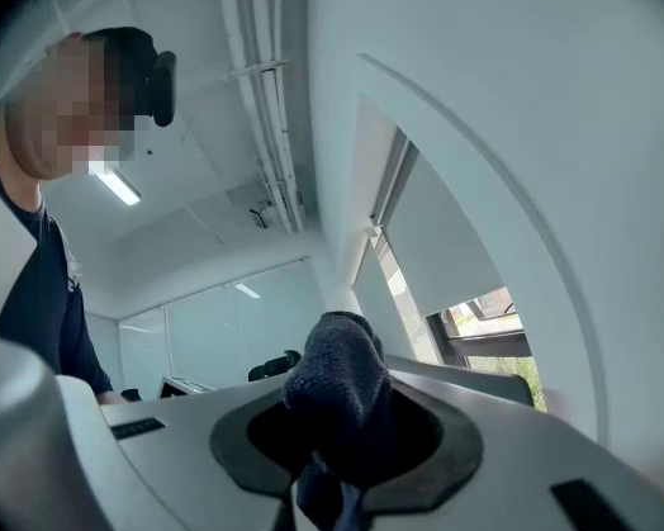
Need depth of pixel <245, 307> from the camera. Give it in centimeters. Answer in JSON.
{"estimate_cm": 246}
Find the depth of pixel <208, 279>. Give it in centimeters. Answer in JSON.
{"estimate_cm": 259}
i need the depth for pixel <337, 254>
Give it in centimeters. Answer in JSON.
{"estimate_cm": 182}
